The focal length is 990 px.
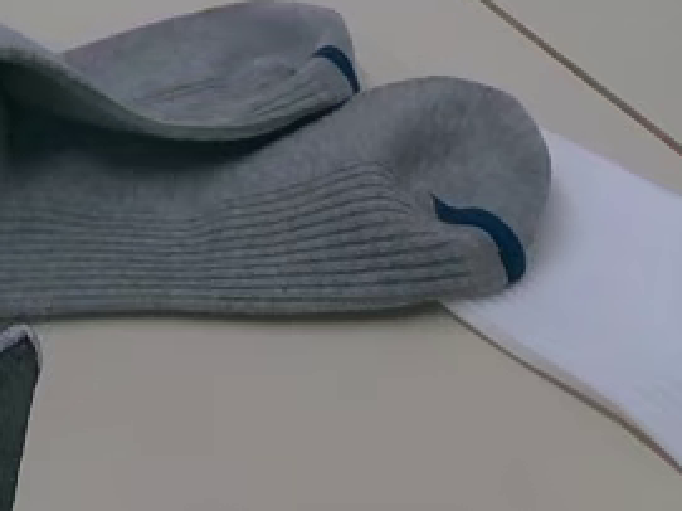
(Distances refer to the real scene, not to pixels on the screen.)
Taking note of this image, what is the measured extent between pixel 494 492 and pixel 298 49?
16.0 cm

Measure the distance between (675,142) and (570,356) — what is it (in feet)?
0.337

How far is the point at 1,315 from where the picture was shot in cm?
22.3

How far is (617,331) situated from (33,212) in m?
0.148

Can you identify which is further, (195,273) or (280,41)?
(280,41)

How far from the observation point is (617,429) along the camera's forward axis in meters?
0.221

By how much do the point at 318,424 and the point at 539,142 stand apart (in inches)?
4.17

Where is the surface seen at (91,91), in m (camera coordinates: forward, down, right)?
(0.251, -0.042, -0.065)

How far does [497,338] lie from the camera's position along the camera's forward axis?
236 mm

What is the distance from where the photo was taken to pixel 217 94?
0.290 m

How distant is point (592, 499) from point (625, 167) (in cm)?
11.9

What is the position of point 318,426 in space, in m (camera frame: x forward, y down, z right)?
(0.211, 0.037, -0.005)

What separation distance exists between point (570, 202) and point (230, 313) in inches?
4.03

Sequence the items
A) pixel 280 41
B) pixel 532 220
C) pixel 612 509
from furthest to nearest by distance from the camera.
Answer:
1. pixel 280 41
2. pixel 532 220
3. pixel 612 509

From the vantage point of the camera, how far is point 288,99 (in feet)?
0.926

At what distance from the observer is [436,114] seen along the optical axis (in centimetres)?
27.3

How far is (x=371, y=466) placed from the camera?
8.09 inches

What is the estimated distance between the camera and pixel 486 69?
32.8 cm

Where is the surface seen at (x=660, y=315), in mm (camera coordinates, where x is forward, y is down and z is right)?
(247, 15, 78)

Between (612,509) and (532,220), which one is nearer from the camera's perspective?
(612,509)

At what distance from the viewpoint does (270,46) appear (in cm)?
31.0

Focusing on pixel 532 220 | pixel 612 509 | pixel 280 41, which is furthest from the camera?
pixel 280 41
